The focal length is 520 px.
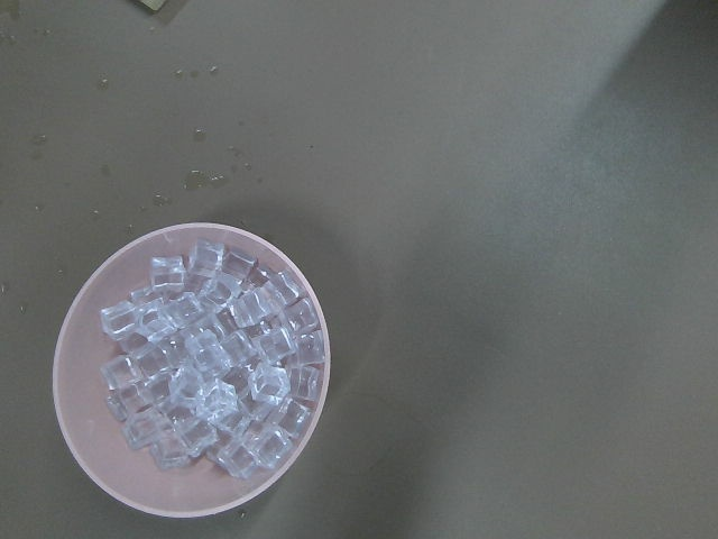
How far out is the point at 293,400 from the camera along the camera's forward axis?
0.378 m

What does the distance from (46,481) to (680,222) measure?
0.581m

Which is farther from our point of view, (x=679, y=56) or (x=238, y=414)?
(x=679, y=56)

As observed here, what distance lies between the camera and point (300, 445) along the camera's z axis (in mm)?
336

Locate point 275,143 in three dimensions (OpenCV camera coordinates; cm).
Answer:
(-8.0, -11.7, 48.8)

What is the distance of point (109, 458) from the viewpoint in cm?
37.4

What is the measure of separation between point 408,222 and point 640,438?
0.250 m

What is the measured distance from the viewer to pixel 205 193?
0.485 metres

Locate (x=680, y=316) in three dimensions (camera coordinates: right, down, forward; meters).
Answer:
(0.256, 0.039, 0.415)

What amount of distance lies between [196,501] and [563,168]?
1.283 ft

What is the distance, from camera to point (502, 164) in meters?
0.458

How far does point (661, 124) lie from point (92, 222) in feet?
1.717

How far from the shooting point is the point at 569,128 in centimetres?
45.8

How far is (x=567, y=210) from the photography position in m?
0.443

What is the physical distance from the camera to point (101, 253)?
48.5cm

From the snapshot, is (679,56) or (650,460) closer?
(650,460)

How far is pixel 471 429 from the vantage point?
0.416 meters

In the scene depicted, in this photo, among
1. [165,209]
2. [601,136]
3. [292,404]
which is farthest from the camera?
[165,209]

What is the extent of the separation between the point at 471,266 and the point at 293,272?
0.163m

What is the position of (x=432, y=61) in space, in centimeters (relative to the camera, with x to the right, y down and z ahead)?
(6.8, -19.4, 48.7)

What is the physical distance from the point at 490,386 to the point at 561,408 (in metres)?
0.056

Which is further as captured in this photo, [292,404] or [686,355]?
[686,355]

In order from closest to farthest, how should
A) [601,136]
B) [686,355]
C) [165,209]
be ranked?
[686,355], [601,136], [165,209]
